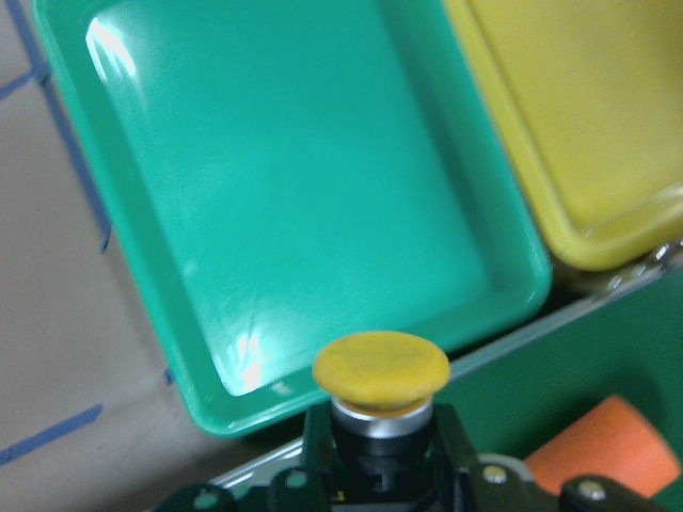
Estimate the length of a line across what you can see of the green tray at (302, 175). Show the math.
Physical size ~ 24.7 cm
Opposite edges: (115, 227), (472, 84)
Size in pixels = sqrt((472 - 115)**2 + (227 - 84)**2) = 385 px
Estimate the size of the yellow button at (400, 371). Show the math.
Physical size ~ 3.8 cm
Opposite edges: (313, 371), (448, 371)
Size in pixels = 448 - 313 = 135 px
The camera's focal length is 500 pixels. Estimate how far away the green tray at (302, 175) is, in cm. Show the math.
Depth = focal length * physical size / size in pixels = 500 * 24.7 / 385 = 32.1 cm
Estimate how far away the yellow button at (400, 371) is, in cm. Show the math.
Depth = focal length * physical size / size in pixels = 500 * 3.8 / 135 = 14.1 cm
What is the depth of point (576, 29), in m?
0.33
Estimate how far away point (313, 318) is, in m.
0.35
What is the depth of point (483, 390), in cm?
27.4
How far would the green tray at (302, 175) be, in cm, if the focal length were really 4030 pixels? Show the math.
Depth = focal length * physical size / size in pixels = 4030 * 24.7 / 385 = 258.5 cm
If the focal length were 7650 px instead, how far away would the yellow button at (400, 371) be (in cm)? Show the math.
Depth = focal length * physical size / size in pixels = 7650 * 3.8 / 135 = 215.3 cm
